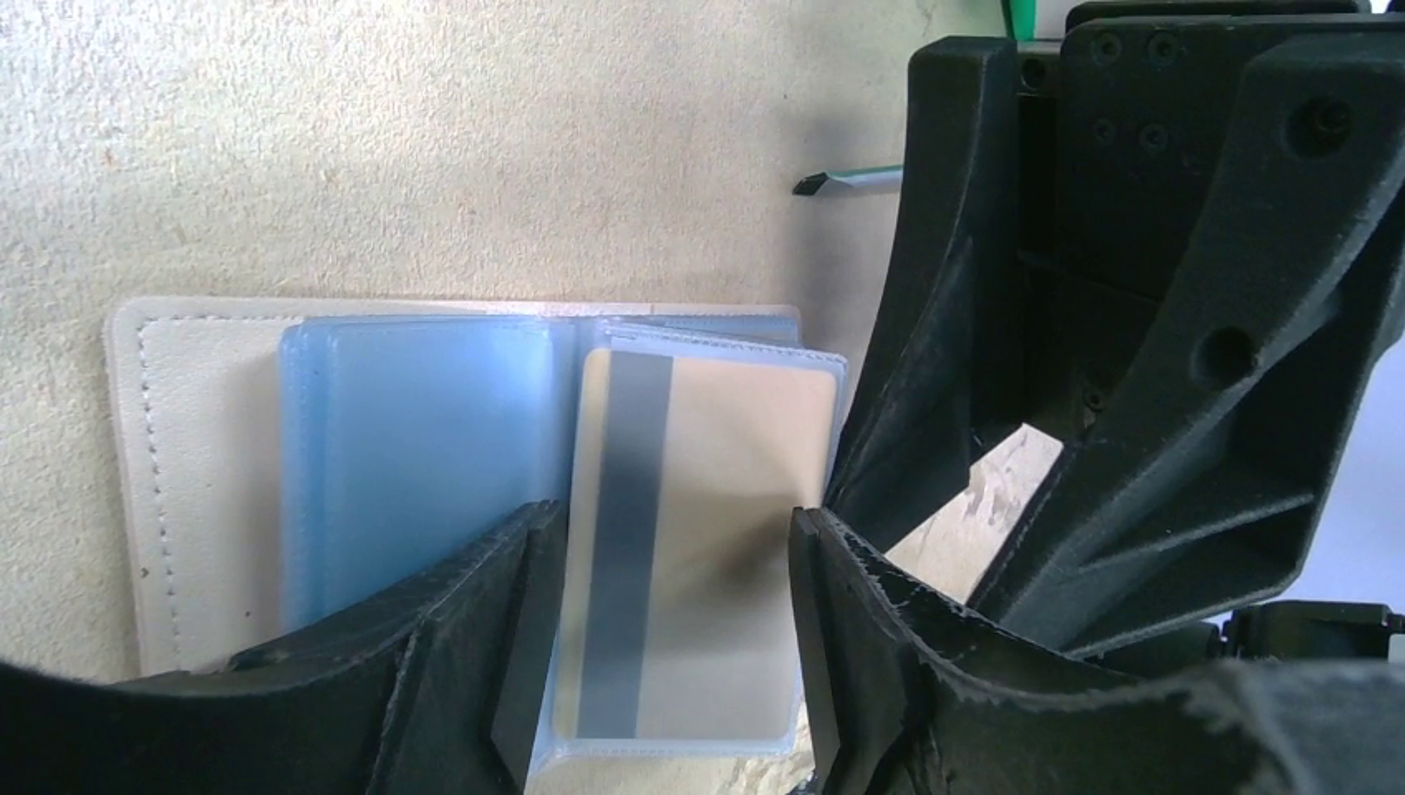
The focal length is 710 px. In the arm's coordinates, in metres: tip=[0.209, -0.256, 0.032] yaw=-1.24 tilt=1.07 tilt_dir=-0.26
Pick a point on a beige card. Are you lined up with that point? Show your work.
Beige card: at (731, 499)
Spot straight below the gripper: (675, 520)
Gap right in the image ≈ 0.003 m
Gap up in the image ≈ 0.006 m
Image right, in the arm's axes = (cos(yaw), sin(yaw)) = (cos(-1.24), sin(-1.24)) = (0.325, -0.946)
Image up, in the arm's axes = (-sin(yaw), cos(yaw)) = (0.946, 0.325)
Move = gap right * image right + gap up * image up = 0.003 * (0.325, -0.946) + 0.006 * (0.946, 0.325) = (0.007, -0.001) m
Goal = tip + move = (0.209, -0.256) + (0.007, -0.001) = (0.216, -0.257) m
Length of the move = sqrt(0.007^2 + (-0.001)^2) = 0.007 m
Lined up (within 0.02 m)? 0.007 < 0.02, so yes
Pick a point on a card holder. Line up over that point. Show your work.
Card holder: at (199, 481)
Spot straight below the gripper: (675, 520)
Gap right in the image ≈ -0.078 m
Gap up in the image ≈ 0.013 m
Image right, in the arm's axes = (cos(yaw), sin(yaw)) = (cos(-1.24), sin(-1.24)) = (0.325, -0.946)
Image up, in the arm's axes = (-sin(yaw), cos(yaw)) = (0.946, 0.325)
Move = gap right * image right + gap up * image up = -0.078 * (0.325, -0.946) + 0.013 * (0.946, 0.325) = (-0.013, 0.078) m
Goal = tip + move = (0.209, -0.256) + (-0.013, 0.078) = (0.196, -0.178) m
Length of the move = sqrt((-0.013)^2 + 0.078^2) = 0.079 m
Lined up before moving (within 0.02 m)? 0.079 >= 0.02, so no
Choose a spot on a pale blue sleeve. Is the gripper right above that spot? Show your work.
Pale blue sleeve: at (415, 449)
Spot straight below the gripper: (675, 520)
Gap right in the image ≈ -0.051 m
Gap up in the image ≈ 0.018 m
Image right, in the arm's axes = (cos(yaw), sin(yaw)) = (cos(-1.24), sin(-1.24)) = (0.325, -0.946)
Image up, in the arm's axes = (-sin(yaw), cos(yaw)) = (0.946, 0.325)
Move = gap right * image right + gap up * image up = -0.051 * (0.325, -0.946) + 0.018 * (0.946, 0.325) = (0.000, 0.054) m
Goal = tip + move = (0.209, -0.256) + (0.000, 0.054) = (0.209, -0.202) m
Length of the move = sqrt(0.000^2 + 0.054^2) = 0.054 m
Lined up (within 0.02 m)? 0.054 >= 0.02, so no
